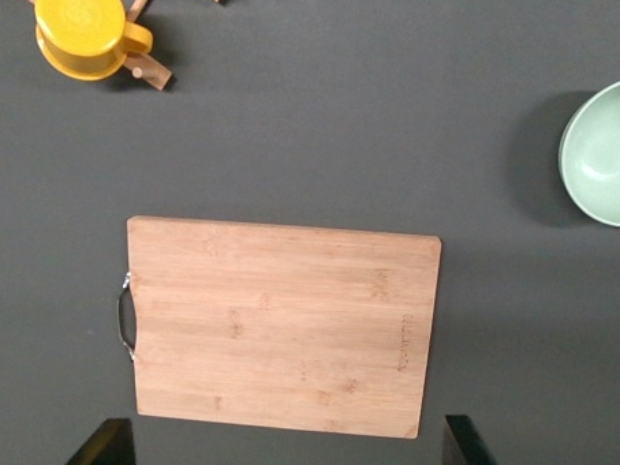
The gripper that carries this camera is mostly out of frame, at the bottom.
Query: hmm, the yellow cup... left of my hand or right?
a. right
b. left
Result: b
Query: How far off is the board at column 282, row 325 from the hand's fingertips?
a. 41.8cm
b. 82.2cm
c. 58.6cm
Result: a
Query: In the gripper frame, how far must I translate up or down so I'm aligned with the yellow cup?
a. 22.3cm up
b. 22.3cm down
Result: a
Query: How much does the wrist need to advance for the fingertips to be even with the yellow cup?
a. 47.8cm
b. 27.8cm
Result: b
